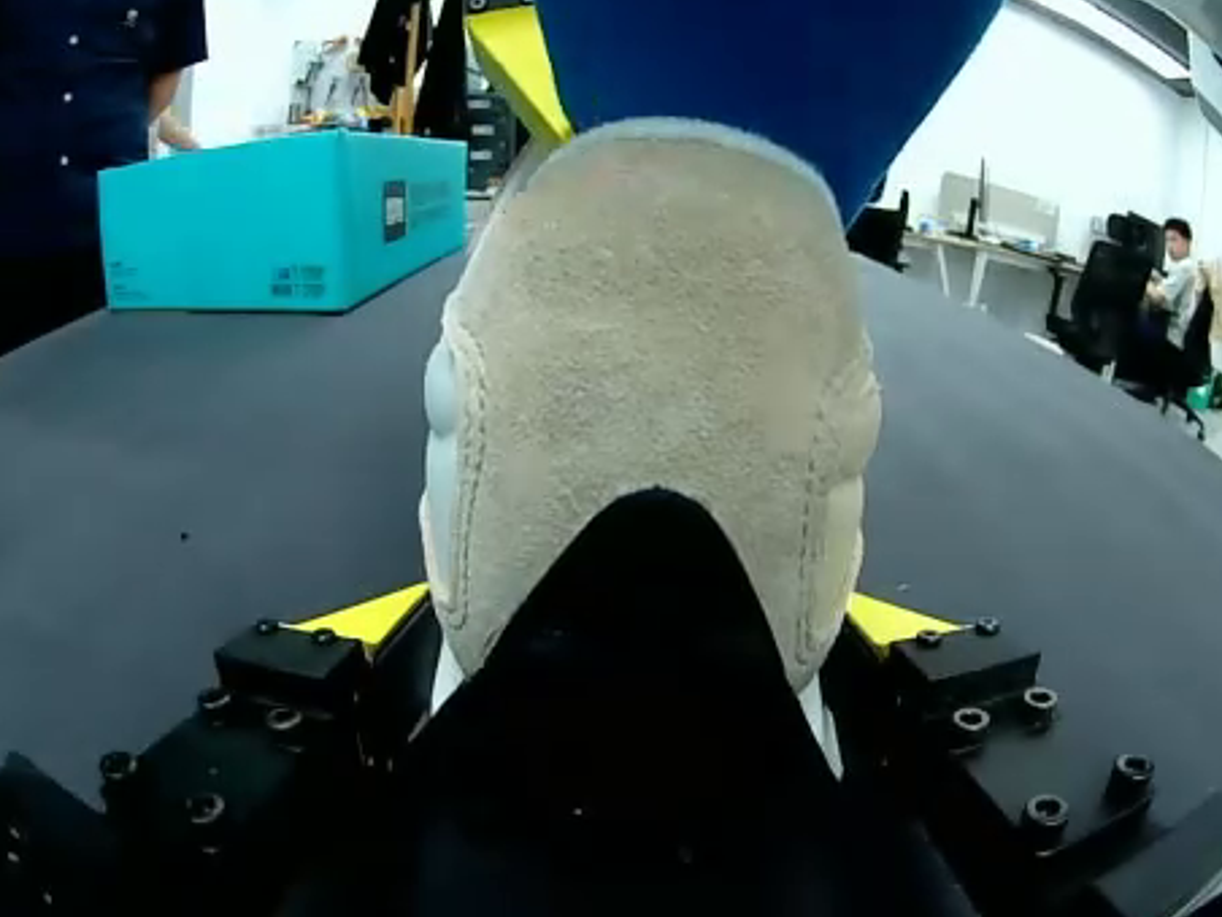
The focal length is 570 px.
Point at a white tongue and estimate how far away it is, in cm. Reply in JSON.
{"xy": [655, 323], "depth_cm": 6.3}
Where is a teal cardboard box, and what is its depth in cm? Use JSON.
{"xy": [296, 223], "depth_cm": 36.7}
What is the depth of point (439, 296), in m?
0.462
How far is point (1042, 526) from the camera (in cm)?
18.8
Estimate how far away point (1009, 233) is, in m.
2.969
